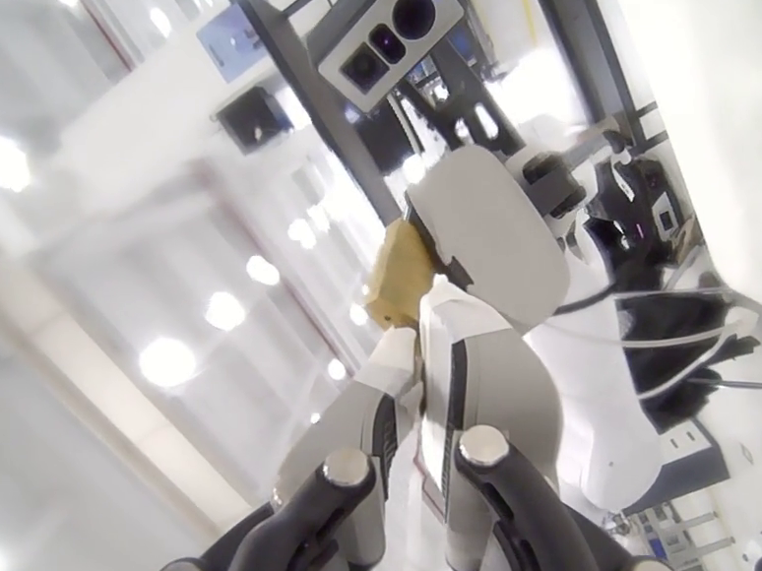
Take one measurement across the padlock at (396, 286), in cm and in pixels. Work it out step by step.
True size: about 3.2 cm
Endpoints: (381, 328), (418, 230)
Apparent size = sqrt((418 - 381)^2 + (328 - 230)^2) = 105 px
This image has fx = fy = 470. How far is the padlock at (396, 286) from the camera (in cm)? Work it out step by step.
Distance = focal length * true size / apparent size = 470 * 3.2 / 105 = 14.3 cm
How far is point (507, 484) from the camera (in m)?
0.08
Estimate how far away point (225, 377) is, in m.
4.48
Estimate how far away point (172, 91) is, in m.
3.71
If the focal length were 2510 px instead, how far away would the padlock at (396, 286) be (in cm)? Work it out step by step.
Distance = focal length * true size / apparent size = 2510 * 3.2 / 105 = 76.5 cm
